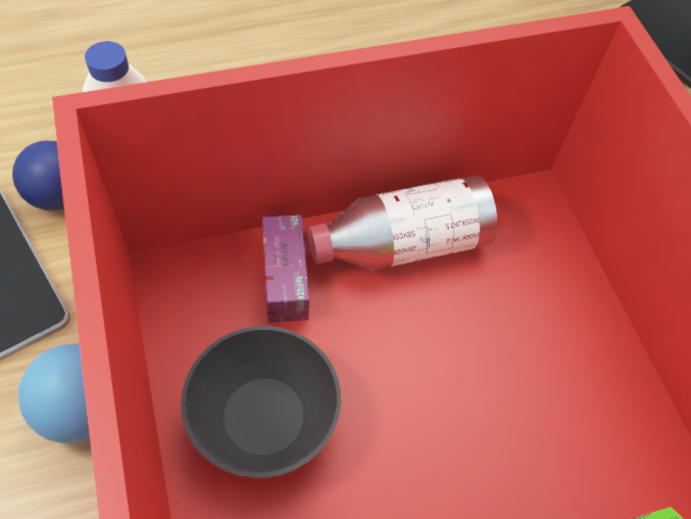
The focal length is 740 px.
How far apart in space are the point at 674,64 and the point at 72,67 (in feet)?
1.920

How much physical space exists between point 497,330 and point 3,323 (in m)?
0.376

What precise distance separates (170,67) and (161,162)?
0.228 metres

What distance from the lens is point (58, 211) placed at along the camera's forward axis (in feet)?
2.013

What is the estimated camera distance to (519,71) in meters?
0.537

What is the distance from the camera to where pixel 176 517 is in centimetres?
48.9

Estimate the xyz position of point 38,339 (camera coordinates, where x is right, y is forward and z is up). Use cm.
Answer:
(-23.0, 54.9, -6.0)

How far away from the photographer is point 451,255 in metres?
0.610

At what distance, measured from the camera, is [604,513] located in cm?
50.7

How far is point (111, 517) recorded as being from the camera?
32.8 centimetres

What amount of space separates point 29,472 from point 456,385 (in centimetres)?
30.8

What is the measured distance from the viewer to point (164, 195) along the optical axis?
0.545 meters

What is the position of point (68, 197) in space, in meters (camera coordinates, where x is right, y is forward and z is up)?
(-0.156, 0.417, 0.035)

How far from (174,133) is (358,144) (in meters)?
0.140

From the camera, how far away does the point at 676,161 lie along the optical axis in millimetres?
494

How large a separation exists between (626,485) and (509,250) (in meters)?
0.203

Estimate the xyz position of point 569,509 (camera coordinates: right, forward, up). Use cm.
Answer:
(15.5, 50.7, -17.3)

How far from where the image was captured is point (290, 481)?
1.659ft
